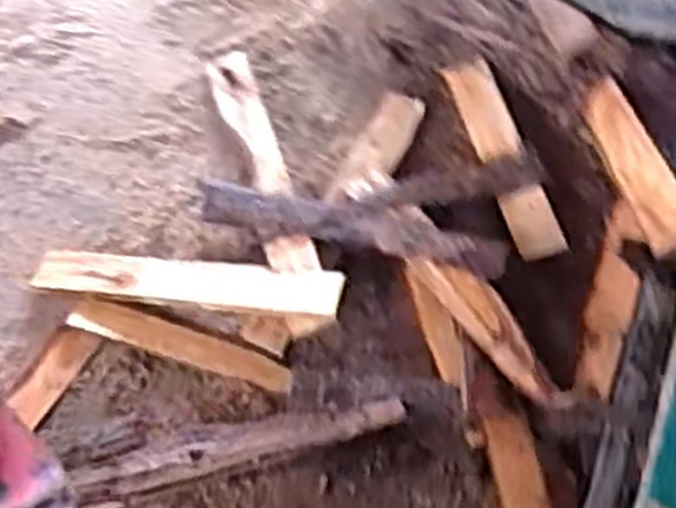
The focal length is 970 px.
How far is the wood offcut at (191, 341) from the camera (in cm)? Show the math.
Edge pixels: (72, 306), (292, 380)
Actual size ≈ 35.7 cm
Size in pixels = sqrt((292 - 72)^2 + (380 - 306)^2) = 232 px
Distance = focal length * actual size / size in pixels = 970 * 35.7 / 232 = 149.3 cm
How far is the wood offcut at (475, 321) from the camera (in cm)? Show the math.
Edge pixels: (414, 258), (553, 402)
Actual size ≈ 29.0 cm
Size in pixels = sqrt((553 - 414)^2 + (402 - 258)^2) = 200 px
Distance = focal length * actual size / size in pixels = 970 * 29.0 / 200 = 140.7 cm
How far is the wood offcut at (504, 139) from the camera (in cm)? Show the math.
Edge pixels: (461, 63), (547, 258)
Actual size ≈ 34.9 cm
Size in pixels = sqrt((547 - 461)^2 + (258 - 63)^2) = 213 px
Distance = focal length * actual size / size in pixels = 970 * 34.9 / 213 = 158.9 cm
